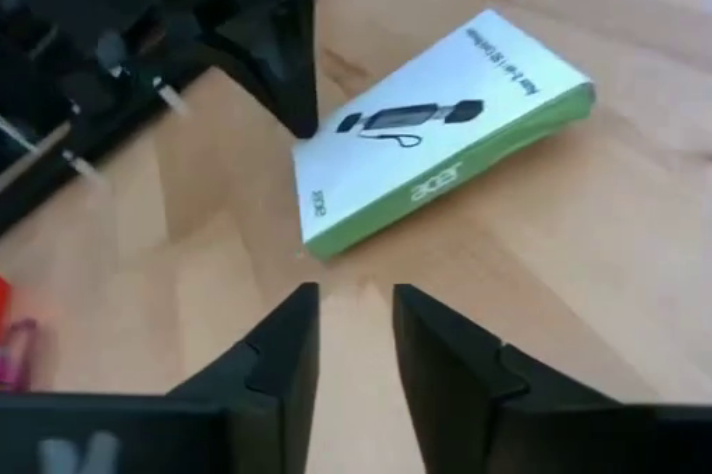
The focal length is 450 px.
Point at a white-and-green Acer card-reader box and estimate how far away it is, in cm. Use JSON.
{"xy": [446, 132], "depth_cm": 18.6}
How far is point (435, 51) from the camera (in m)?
0.22
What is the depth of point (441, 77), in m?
0.21
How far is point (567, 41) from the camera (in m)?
0.20
